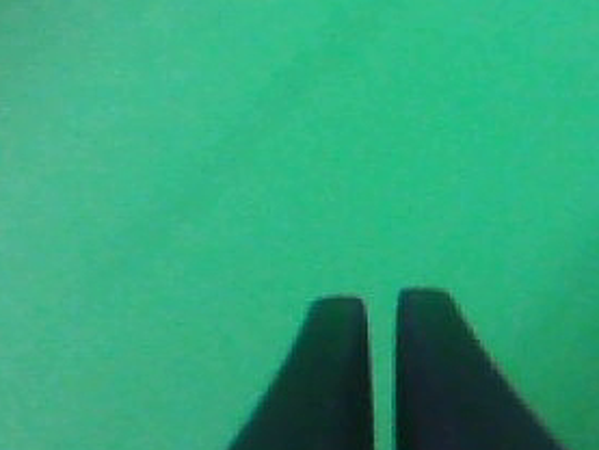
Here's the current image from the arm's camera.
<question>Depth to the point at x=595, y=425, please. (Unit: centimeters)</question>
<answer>approximately 25.2 centimeters</answer>
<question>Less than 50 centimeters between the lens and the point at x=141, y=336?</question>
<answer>yep</answer>
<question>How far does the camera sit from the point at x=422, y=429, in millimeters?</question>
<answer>approximately 94 millimeters</answer>
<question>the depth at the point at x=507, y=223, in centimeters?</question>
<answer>approximately 25.7 centimeters</answer>
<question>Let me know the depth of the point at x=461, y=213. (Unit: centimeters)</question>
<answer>approximately 25.8 centimeters</answer>
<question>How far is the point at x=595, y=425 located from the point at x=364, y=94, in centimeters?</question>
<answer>approximately 9.4 centimeters</answer>
